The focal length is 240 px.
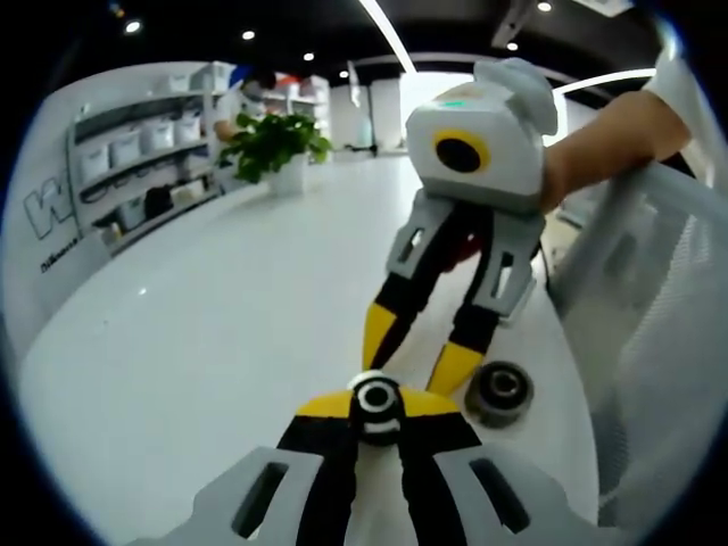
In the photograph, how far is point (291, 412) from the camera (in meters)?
0.131

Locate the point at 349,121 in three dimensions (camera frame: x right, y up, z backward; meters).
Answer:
(-0.454, 3.334, -4.323)

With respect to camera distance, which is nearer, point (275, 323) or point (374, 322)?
point (374, 322)

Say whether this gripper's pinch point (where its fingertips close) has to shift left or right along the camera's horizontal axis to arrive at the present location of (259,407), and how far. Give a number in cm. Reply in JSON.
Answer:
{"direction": "left", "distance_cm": 7.8}

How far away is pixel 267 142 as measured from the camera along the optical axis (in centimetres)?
57.7

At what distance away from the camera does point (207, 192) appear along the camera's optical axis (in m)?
1.988

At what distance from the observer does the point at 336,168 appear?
48.28 inches

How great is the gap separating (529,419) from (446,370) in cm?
7.1

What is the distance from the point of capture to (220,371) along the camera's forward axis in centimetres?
15.7

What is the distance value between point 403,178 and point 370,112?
1.366 meters

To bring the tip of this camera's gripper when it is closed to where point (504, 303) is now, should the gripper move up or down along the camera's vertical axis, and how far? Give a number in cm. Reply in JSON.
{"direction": "up", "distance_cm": 4.6}

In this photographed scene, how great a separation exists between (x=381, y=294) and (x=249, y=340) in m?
0.126

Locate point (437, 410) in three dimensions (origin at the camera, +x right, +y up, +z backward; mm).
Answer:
(26, -53, -84)

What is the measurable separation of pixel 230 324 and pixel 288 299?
0.066 metres

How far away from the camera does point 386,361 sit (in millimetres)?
150

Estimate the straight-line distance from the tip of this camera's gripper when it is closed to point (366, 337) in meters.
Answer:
0.039

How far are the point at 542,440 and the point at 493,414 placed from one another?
0.045 meters

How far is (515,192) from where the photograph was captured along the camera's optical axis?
9.8 centimetres

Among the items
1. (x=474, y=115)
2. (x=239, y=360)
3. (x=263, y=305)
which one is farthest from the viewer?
(x=263, y=305)

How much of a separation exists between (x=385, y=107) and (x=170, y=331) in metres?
5.499

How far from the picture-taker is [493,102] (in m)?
0.074

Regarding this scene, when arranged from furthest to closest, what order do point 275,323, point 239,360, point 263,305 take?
1. point 263,305
2. point 275,323
3. point 239,360

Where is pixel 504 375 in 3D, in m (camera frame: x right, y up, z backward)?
(0.079, -0.058, -0.120)

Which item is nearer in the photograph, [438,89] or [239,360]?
[239,360]

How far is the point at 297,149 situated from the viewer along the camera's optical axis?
624mm

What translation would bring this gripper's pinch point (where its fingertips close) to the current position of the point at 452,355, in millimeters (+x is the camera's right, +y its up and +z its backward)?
(38, 19, 0)

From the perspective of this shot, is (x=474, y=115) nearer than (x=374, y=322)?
Yes
